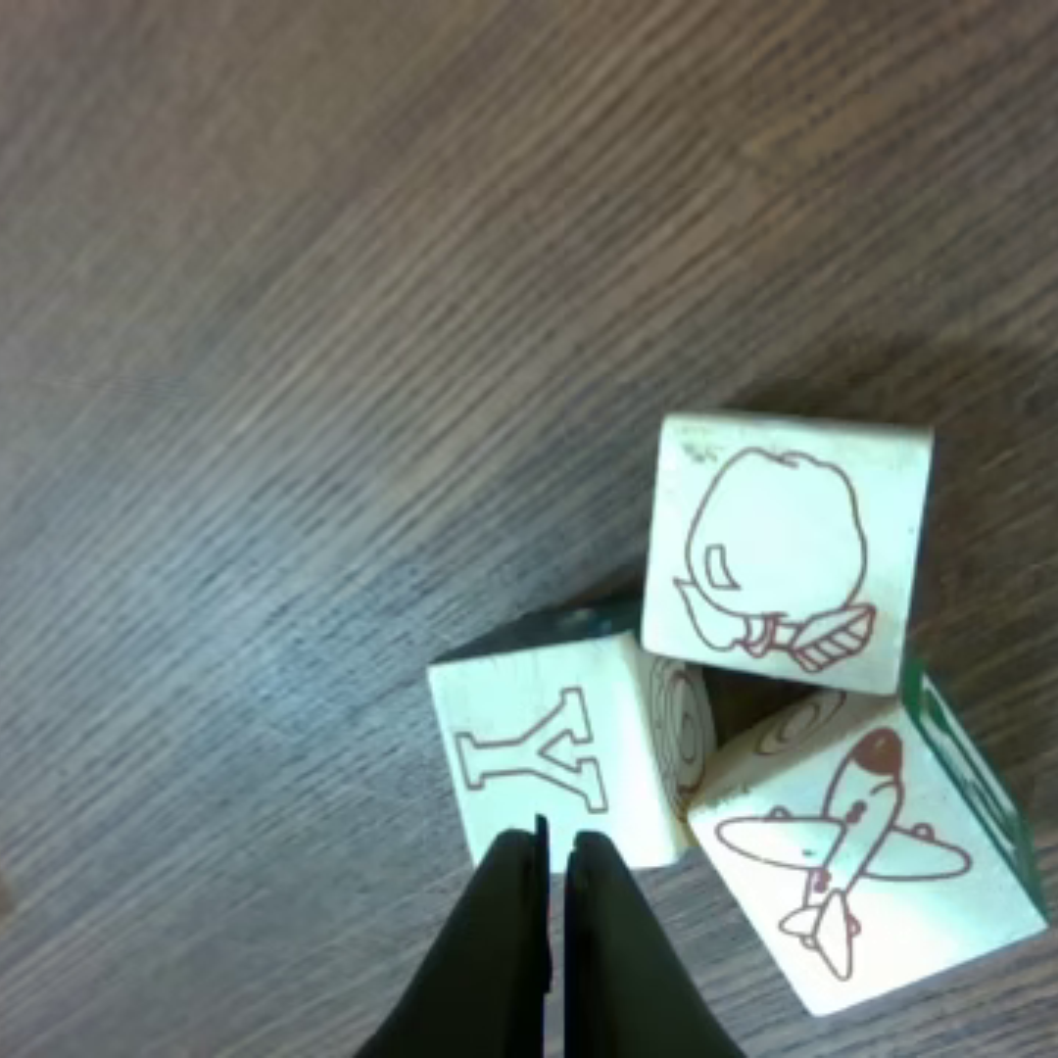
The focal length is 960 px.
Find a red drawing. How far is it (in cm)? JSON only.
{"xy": [777, 530], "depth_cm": 10.8}
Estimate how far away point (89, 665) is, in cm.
19.3
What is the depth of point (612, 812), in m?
0.121
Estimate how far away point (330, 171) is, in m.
0.158
